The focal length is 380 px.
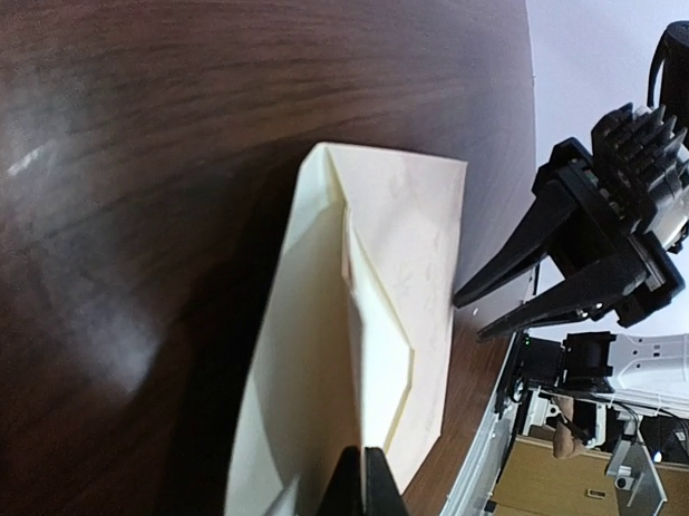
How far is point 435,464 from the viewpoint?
0.22 metres

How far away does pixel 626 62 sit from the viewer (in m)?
0.39

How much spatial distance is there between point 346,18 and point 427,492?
0.26 meters

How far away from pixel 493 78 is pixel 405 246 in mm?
177

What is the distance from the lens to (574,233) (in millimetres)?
175

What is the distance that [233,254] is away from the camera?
0.07 m

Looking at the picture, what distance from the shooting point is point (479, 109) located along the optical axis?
0.655 ft

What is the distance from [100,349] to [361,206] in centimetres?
7.2

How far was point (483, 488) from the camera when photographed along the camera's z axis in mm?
529

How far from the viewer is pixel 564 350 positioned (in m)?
0.45

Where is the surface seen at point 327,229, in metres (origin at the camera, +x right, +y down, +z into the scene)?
(-0.004, -0.007, 0.087)

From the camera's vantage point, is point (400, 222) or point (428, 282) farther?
point (428, 282)

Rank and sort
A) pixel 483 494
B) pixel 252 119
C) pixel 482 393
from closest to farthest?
1. pixel 252 119
2. pixel 482 393
3. pixel 483 494

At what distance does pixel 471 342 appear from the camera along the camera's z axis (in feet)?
0.79

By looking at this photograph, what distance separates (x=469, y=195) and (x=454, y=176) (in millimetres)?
37

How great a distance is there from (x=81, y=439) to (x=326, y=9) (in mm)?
102

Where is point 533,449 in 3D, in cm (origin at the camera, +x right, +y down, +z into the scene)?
(144.3, 146.8, 236.6)

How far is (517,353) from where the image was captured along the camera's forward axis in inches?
18.23

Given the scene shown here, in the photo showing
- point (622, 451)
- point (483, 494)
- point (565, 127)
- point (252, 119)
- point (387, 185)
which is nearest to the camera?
point (252, 119)

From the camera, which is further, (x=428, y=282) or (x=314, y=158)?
(x=428, y=282)

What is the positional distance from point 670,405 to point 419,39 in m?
0.88

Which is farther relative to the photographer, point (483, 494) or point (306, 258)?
point (483, 494)

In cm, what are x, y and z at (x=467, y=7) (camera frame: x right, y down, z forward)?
(6.8, -14.2, 17.2)
